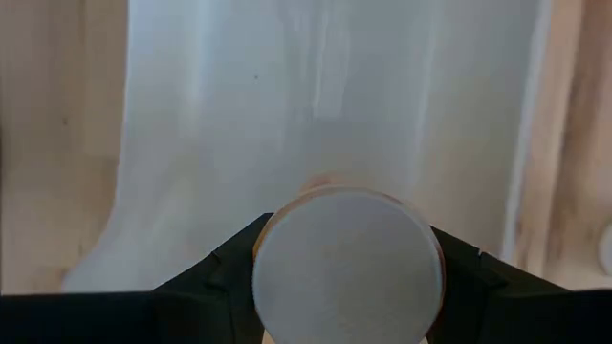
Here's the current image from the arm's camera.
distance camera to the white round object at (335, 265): 0.068 m
